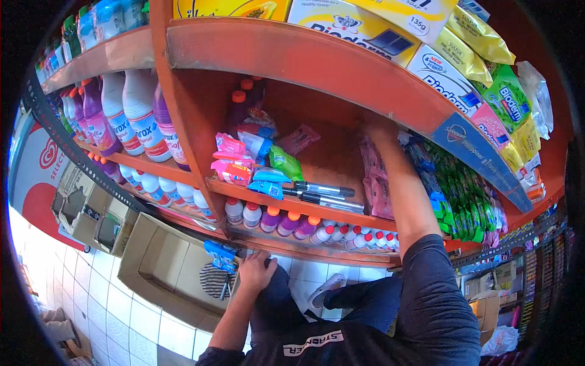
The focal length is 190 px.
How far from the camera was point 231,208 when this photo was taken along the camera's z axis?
494 millimetres

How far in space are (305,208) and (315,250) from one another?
591mm

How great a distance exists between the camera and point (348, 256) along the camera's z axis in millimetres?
882

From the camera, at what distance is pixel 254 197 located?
1.170 feet

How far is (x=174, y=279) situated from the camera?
684 millimetres

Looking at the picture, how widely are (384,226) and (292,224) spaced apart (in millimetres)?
254

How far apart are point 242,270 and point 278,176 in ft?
0.978

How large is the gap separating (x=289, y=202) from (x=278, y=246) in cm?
55.3

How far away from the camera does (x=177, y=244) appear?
2.535 feet

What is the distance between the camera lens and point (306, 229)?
535 millimetres

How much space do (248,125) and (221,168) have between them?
9.8 centimetres

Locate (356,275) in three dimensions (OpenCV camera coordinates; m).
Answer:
(0.353, 0.520, 0.935)

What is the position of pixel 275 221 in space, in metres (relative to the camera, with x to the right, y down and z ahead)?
(-0.057, 0.105, 0.524)

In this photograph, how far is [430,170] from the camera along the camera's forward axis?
14.94 inches

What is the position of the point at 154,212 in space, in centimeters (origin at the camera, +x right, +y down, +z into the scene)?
(-59.9, 12.3, 62.6)

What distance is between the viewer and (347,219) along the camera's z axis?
1.201ft

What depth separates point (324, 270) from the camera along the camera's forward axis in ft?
2.974
